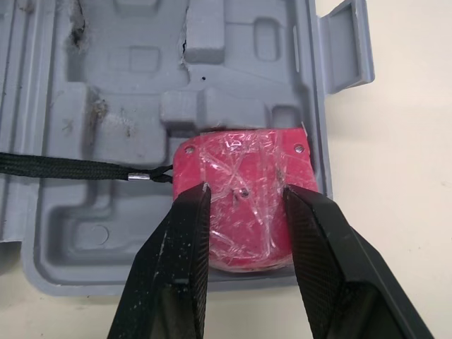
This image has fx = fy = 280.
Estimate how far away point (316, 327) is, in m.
0.071
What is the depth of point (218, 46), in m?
0.130
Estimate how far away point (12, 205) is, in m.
0.107
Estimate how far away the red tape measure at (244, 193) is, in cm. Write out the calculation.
Actual size: about 5.6 cm
Opposite edges: (240, 129), (251, 271)
Apparent size = sqrt((251 - 240)^2 + (271 - 129)^2) = 142 px
Distance from the camera = focal length * actual size / apparent size = 280 * 5.6 / 142 = 11.0 cm
